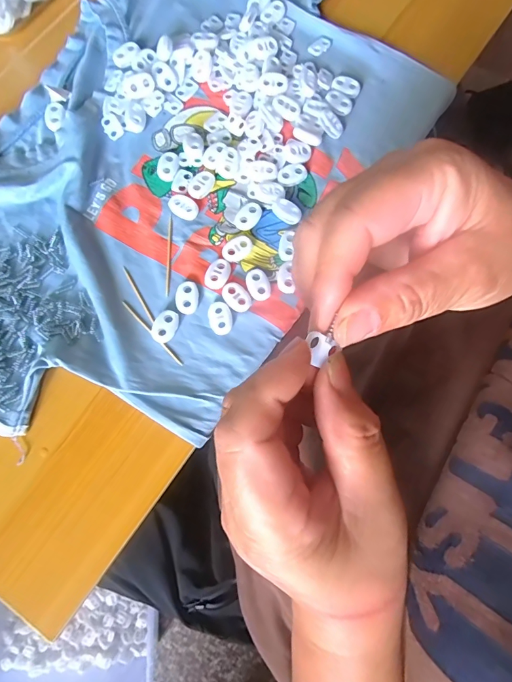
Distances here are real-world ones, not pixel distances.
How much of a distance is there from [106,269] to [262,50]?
0.686 ft

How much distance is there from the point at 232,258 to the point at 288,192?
68 millimetres

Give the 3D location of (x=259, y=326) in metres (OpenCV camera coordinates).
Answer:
(0.002, -0.010, 0.264)

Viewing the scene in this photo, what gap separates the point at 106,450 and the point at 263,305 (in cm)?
13.8

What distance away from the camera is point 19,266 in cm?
27.0

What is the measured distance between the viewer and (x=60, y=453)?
24.6 centimetres

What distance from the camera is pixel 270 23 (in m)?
0.314

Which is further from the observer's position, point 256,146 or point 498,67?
point 498,67

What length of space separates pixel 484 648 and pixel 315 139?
0.978ft

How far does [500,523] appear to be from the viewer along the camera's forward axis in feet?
0.473

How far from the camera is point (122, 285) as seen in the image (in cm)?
27.0

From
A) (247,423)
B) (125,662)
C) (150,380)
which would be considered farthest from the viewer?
(125,662)

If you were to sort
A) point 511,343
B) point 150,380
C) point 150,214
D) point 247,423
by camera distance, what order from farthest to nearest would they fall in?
1. point 150,214
2. point 150,380
3. point 511,343
4. point 247,423

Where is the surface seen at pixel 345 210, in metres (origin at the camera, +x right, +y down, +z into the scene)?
(0.031, -0.045, 0.135)

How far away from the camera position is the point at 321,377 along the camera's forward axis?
0.143 meters

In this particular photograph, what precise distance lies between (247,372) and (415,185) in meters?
0.158

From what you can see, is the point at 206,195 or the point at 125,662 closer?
the point at 206,195

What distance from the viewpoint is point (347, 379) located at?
143 millimetres

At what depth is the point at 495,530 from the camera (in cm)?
14.4

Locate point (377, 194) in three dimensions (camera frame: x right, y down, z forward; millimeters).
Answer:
(41, -50, 132)

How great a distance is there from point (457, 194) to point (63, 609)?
294mm

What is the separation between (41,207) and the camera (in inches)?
11.15

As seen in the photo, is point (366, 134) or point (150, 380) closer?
point (150, 380)
